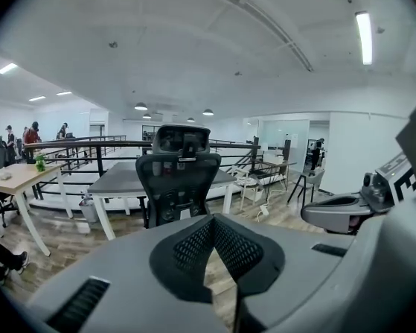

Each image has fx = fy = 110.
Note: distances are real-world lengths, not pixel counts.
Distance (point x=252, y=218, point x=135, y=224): 1575mm
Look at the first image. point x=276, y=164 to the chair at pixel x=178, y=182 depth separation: 1160mm
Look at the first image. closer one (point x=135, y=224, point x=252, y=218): Point x=135, y=224
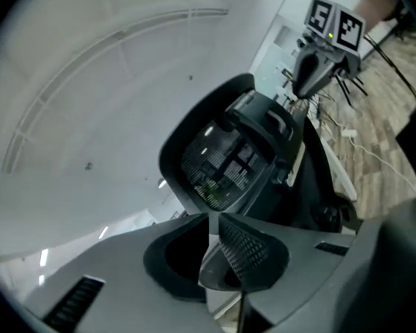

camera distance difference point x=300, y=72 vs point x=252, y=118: 28mm
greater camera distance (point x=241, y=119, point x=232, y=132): Point x=232, y=132
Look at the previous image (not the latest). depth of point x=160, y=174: 591mm
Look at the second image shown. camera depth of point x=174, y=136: 131mm
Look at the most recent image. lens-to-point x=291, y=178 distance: 135mm
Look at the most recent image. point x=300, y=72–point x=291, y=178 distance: 231mm
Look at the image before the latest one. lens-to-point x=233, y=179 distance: 1020mm
